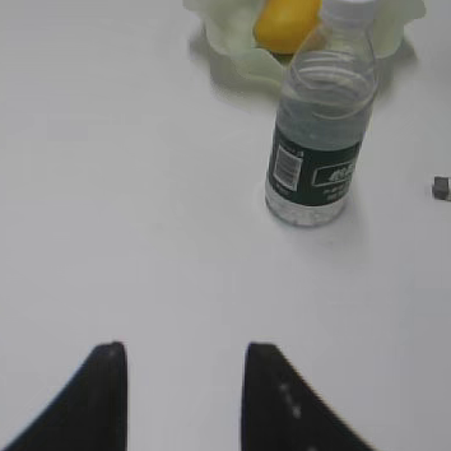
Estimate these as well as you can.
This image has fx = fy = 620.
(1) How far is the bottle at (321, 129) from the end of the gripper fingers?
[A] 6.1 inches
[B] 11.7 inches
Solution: [B]
